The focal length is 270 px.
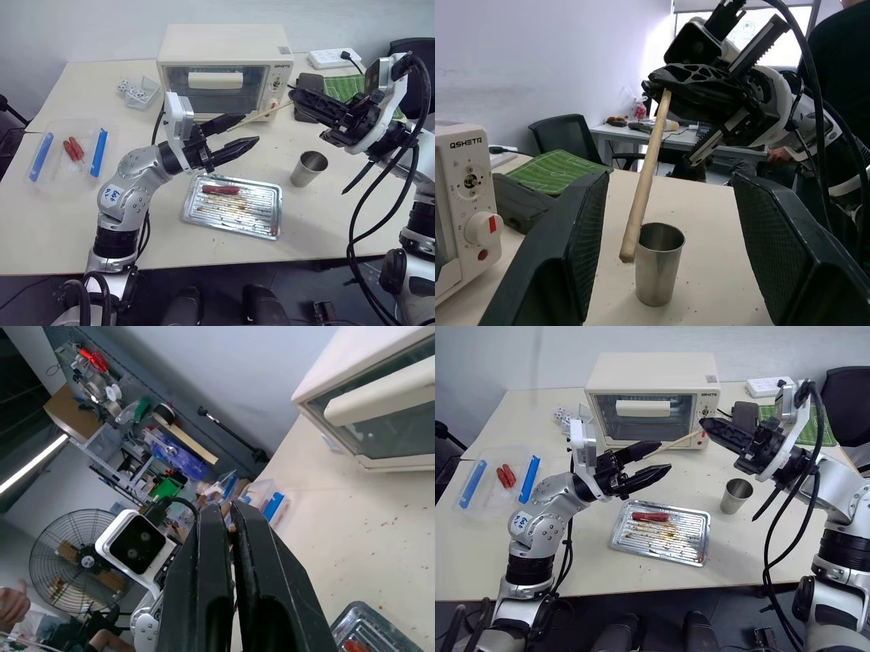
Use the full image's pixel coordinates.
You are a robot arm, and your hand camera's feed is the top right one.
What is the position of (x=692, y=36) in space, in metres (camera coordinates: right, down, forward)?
(0.036, -0.106, 0.222)

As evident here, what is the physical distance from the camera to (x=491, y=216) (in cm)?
28.2

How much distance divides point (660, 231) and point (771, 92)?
20.6 cm

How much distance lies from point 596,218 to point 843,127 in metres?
0.27

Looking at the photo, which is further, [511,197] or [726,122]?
[511,197]

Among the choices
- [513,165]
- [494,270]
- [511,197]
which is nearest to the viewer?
[494,270]

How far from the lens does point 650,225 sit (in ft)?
1.10

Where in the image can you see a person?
[836,82]

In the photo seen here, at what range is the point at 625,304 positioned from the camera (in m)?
0.31

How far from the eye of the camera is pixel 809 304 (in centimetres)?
6.3

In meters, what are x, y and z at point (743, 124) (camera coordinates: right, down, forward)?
(0.070, -0.029, 0.199)

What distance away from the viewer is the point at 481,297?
30.0 cm

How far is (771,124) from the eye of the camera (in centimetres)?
20.3

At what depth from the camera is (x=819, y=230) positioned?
0.06 m

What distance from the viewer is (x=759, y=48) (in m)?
0.20

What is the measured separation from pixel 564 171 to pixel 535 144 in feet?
1.20

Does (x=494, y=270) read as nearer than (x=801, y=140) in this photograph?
No

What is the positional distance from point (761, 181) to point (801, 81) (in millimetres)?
206
